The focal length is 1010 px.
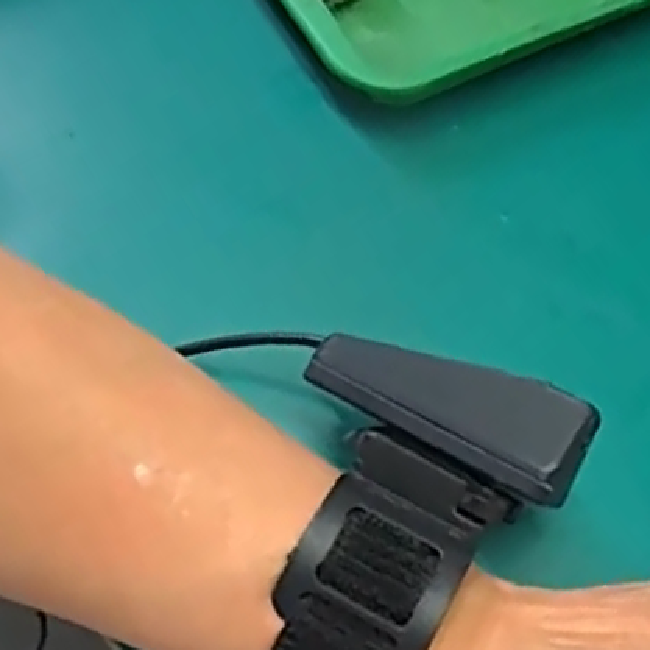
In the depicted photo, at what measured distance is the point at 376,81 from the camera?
328 millimetres

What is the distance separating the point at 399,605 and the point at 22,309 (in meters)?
0.109

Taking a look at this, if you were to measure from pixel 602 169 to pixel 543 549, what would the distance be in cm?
14.1

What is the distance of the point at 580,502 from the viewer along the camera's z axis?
283 millimetres

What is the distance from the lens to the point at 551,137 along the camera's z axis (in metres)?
0.348

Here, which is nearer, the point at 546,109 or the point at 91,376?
the point at 91,376

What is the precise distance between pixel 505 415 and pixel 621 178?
0.449 feet

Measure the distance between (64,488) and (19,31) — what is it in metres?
0.209

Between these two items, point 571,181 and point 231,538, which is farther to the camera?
point 571,181

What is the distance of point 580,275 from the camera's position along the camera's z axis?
1.065 ft

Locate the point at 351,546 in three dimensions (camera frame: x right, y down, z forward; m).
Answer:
(0.006, 0.047, 0.214)

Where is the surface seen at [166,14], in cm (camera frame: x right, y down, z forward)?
(-5.6, -11.0, 36.6)

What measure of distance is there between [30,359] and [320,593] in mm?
83

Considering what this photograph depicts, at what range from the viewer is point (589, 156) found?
1.131ft

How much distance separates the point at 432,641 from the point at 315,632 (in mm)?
25

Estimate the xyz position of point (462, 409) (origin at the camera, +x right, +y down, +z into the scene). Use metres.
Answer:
(0.034, 0.021, 0.245)

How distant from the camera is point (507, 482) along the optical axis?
234 millimetres

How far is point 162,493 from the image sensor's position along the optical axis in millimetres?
223

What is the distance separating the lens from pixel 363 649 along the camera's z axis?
210mm

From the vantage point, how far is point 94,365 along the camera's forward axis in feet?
0.775

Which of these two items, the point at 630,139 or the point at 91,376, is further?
the point at 630,139
